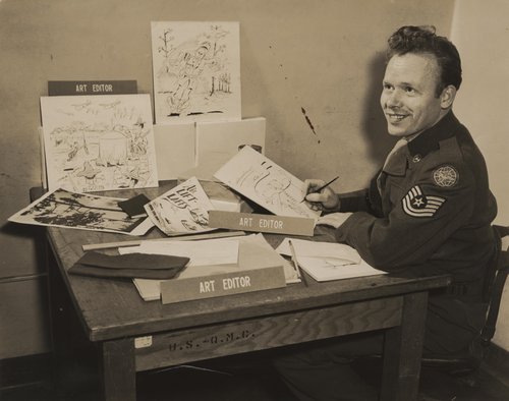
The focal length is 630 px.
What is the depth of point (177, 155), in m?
2.31
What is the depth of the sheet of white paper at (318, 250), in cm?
168.0
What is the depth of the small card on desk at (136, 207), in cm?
196.6
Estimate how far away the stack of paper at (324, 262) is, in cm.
160.9
